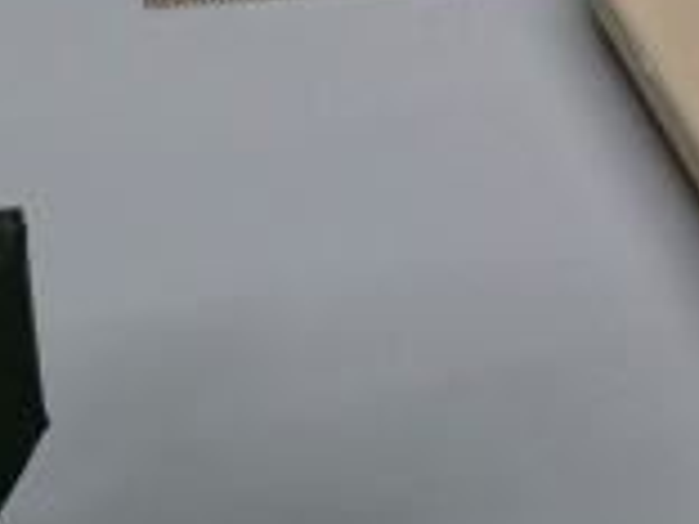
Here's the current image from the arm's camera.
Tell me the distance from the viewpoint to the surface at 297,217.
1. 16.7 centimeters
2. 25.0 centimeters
1.
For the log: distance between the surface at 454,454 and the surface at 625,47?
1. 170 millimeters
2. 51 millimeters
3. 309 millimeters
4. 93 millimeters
4.
